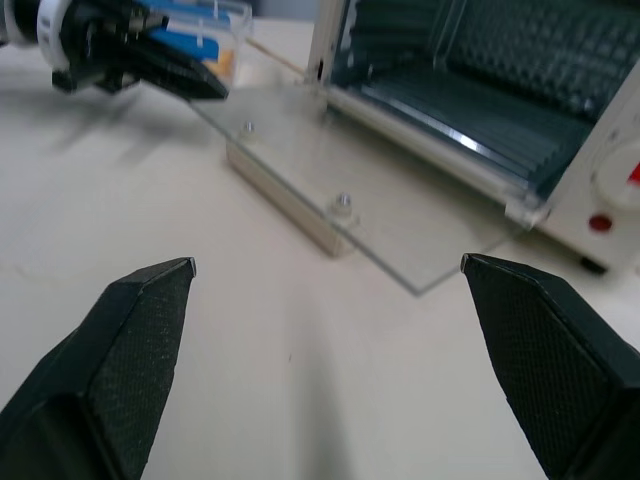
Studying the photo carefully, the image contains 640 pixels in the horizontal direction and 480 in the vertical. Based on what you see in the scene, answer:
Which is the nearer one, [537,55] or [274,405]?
[274,405]

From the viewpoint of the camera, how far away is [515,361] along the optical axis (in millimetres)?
79

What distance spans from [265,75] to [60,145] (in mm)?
276

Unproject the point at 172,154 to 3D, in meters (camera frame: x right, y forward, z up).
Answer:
(-0.109, 0.302, 0.065)

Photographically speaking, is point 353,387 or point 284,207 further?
point 284,207

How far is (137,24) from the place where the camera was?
0.277m

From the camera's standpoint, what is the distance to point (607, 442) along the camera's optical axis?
59 mm

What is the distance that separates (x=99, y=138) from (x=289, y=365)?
244 mm

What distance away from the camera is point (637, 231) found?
23.3cm

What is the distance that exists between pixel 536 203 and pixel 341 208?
14.0 cm

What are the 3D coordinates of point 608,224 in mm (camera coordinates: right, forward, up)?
(183, 243, 9)

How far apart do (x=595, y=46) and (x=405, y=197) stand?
26.4 cm

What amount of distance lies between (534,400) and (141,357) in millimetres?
72

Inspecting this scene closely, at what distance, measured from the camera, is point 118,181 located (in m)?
0.264

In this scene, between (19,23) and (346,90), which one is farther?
(346,90)

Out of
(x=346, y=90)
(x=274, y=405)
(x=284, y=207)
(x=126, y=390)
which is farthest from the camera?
(x=346, y=90)

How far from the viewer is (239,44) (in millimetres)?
394

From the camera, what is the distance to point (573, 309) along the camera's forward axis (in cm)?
6.8

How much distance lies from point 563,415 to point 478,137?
31.1 cm

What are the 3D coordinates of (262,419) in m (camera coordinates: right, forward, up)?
(-0.020, 0.154, -0.071)

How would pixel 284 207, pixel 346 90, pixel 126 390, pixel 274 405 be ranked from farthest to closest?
pixel 346 90
pixel 284 207
pixel 274 405
pixel 126 390

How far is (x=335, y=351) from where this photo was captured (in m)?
0.184

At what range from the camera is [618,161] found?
23.1 centimetres
